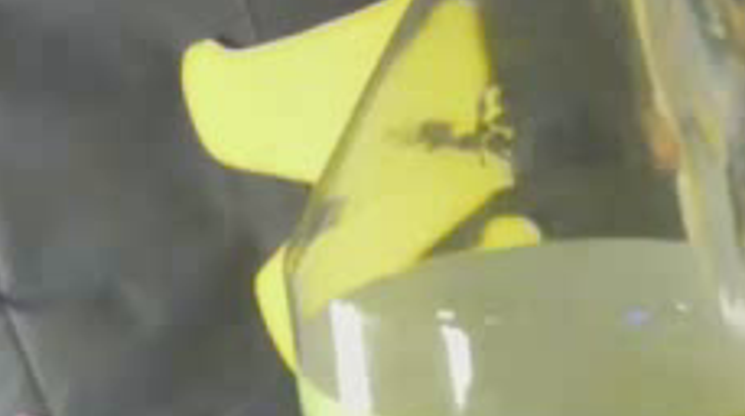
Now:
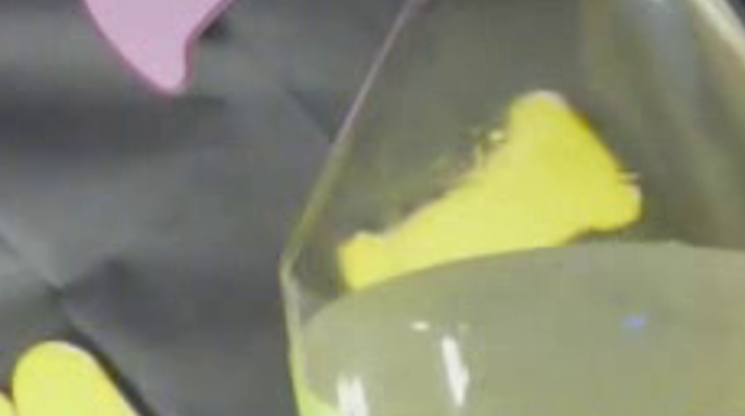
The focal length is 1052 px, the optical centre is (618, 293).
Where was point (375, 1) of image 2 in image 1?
out of view
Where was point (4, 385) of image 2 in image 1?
out of view
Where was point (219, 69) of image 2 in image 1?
out of view
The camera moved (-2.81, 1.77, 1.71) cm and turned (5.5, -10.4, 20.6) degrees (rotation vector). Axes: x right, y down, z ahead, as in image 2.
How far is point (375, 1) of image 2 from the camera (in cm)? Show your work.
Same point in image 1: out of view, so can't triangulate
Depth by eye ≈ 78.7 cm
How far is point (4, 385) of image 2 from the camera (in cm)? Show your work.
Same point in image 1: out of view, so can't triangulate
Depth by eye ≈ 96.7 cm
